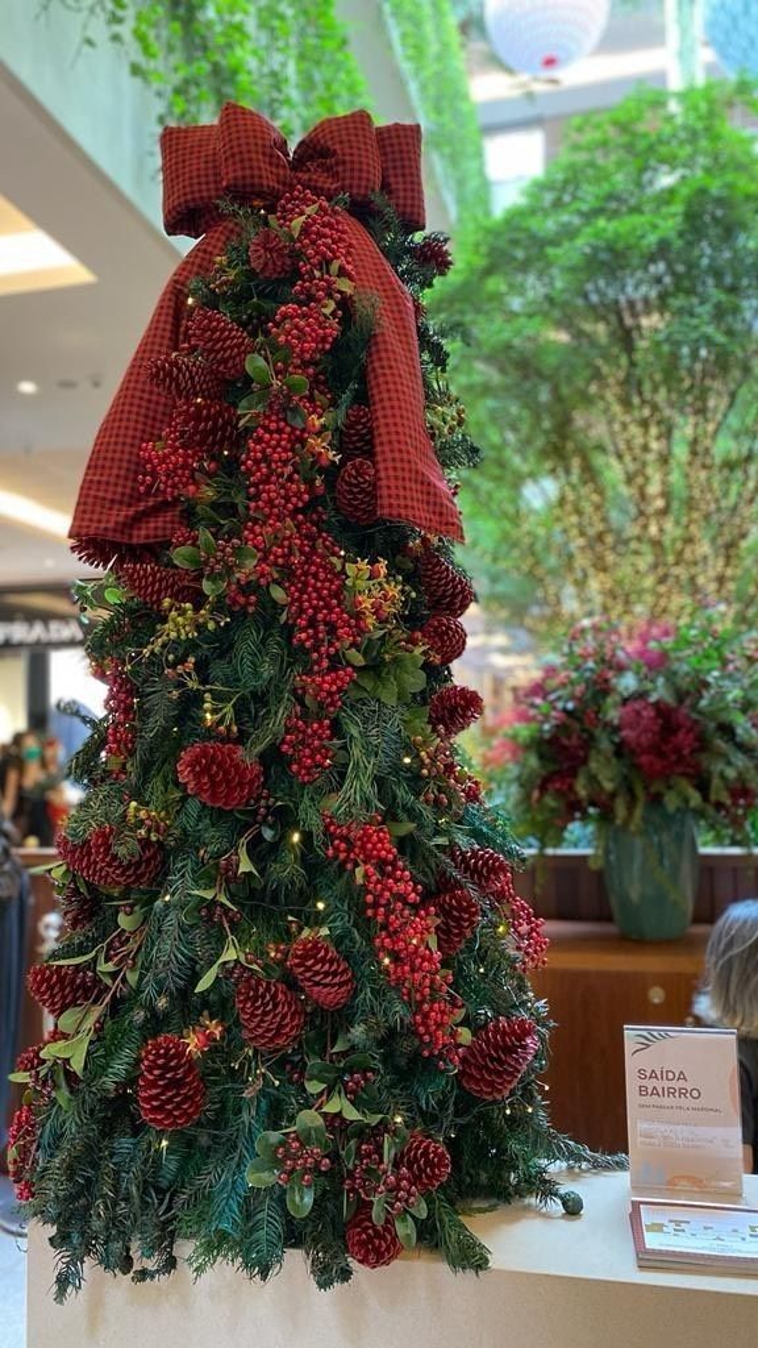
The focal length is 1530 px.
Would you say the teal ceramic vase or the christmas tree is farther from the camera?
The teal ceramic vase.
Can you tell how far the plaid ribbon is from the camera (centimeters)? Roughly is fine. Spell it out.
One hundred sixty-three centimetres.
Depth to the point at (377, 681), please. Give it in centimeters. Roughly is fine. Spell it out.
One hundred fifty-nine centimetres.
please estimate depth for the painted pine cone at (108, 862)
Give it in centimeters. Roughly is fine. Spell it out.
One hundred fifty-six centimetres.
What distance is the red berry cluster at (400, 932) from the camera at (centimeters)? Roughly is fine. Spell it out.
One hundred fifty centimetres.
